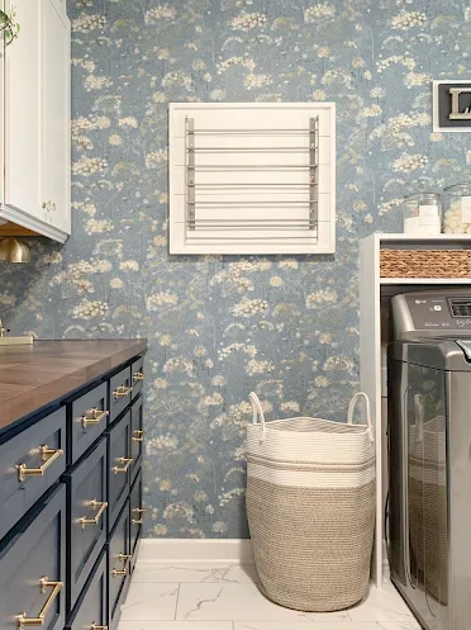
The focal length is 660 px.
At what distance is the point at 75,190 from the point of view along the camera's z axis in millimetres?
2857

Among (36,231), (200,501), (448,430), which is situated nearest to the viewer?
(448,430)

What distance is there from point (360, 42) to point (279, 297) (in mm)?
1165

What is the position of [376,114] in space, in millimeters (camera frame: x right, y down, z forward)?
(615, -873, 2903)

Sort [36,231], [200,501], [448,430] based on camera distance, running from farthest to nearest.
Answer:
[200,501] → [36,231] → [448,430]

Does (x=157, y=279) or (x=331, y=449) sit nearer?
(x=331, y=449)

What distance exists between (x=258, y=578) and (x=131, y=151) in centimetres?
185

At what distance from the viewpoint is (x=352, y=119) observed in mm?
2898

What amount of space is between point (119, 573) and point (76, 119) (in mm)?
1859

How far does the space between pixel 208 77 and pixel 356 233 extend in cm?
93

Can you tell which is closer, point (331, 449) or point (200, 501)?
point (331, 449)

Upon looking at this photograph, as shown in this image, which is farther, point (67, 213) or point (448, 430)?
point (67, 213)

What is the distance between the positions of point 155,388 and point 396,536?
3.75ft

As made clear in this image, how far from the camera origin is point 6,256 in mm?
2381

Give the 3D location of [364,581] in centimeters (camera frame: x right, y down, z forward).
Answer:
(47, 97, 245)

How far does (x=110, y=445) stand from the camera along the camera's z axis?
73.6 inches

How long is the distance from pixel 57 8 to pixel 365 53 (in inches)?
51.5

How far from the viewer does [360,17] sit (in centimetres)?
289

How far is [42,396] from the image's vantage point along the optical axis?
106 centimetres

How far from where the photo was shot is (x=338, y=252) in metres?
2.89

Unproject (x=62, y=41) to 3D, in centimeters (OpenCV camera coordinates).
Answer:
(-71, -112, 269)

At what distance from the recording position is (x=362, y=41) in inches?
114

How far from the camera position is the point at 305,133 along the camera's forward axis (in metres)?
2.88
